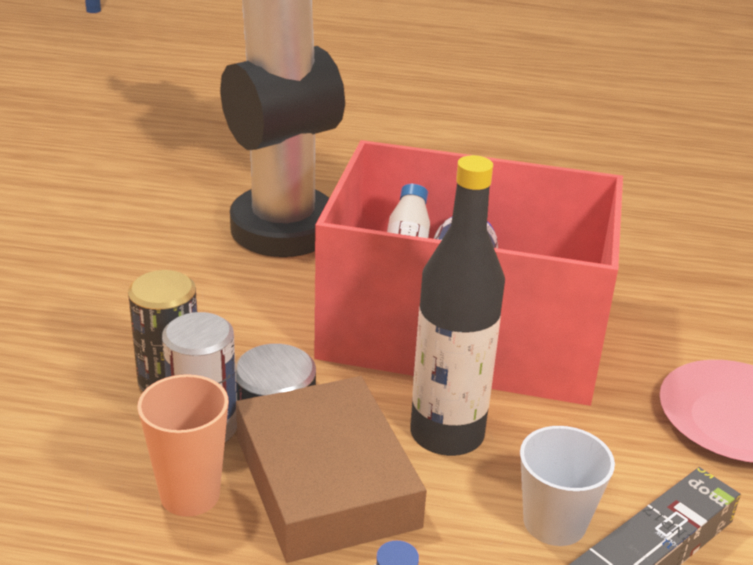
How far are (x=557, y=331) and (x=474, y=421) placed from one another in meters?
0.13

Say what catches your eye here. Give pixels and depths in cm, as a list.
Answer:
- can (273, 370): 108.5 cm

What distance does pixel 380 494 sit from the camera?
0.93m

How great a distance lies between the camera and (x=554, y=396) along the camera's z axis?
44.01 inches

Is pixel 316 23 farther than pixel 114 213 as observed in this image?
Yes

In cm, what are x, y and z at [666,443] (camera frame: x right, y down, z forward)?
(29.2, 16.2, 107.0)

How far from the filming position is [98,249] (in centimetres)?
132.7

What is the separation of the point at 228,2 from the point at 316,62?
0.92 meters

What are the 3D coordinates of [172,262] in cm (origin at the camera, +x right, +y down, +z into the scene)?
(-25.2, -2.5, 130.9)

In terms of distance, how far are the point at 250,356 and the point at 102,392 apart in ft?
0.52

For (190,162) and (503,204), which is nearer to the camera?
(503,204)

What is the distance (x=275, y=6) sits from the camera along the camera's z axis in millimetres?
1186

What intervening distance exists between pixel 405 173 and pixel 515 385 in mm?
284

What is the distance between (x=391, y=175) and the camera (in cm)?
123.9

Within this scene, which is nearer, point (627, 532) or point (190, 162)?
point (627, 532)

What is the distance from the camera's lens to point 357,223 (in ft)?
4.12

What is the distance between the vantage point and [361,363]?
115.0 cm

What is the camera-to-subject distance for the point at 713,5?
2208 mm
